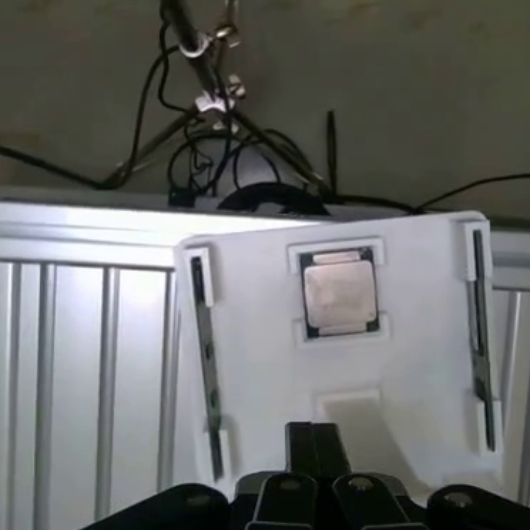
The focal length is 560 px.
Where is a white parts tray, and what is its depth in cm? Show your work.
Location: (405, 388)
Endpoints: (180, 372), (487, 352)
Apparent span = √((487 - 180)² + (372 - 352)²) = 308 px
True span ≈ 19.1 cm
Depth = focal length × true span / apparent span = 560 × 19.1 / 308 = 34.7 cm
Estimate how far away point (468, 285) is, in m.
0.353
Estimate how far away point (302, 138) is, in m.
1.198
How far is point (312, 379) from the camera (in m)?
0.351
